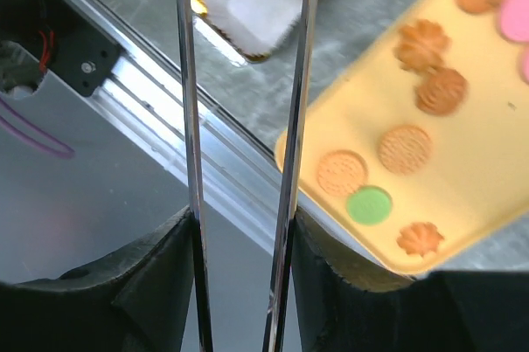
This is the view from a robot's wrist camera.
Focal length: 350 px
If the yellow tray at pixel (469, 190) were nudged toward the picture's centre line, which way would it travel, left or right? left
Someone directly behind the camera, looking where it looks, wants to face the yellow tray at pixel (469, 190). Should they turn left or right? right
